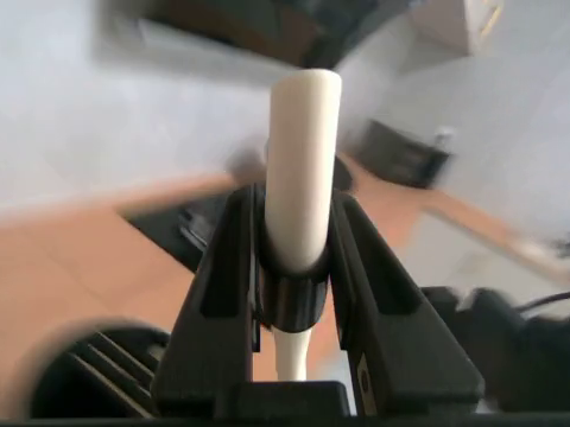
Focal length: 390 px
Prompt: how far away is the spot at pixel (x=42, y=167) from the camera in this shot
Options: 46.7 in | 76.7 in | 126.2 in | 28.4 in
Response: 28.4 in

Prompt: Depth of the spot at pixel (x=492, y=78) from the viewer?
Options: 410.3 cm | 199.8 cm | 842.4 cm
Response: 199.8 cm

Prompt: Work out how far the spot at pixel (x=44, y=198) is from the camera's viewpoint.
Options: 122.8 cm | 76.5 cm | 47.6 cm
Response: 76.5 cm

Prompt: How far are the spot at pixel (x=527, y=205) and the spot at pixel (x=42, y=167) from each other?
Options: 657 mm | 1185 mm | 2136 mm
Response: 2136 mm

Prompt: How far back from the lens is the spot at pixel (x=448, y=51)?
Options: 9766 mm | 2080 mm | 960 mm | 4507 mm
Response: 2080 mm

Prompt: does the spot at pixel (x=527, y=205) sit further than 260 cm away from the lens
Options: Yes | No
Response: No

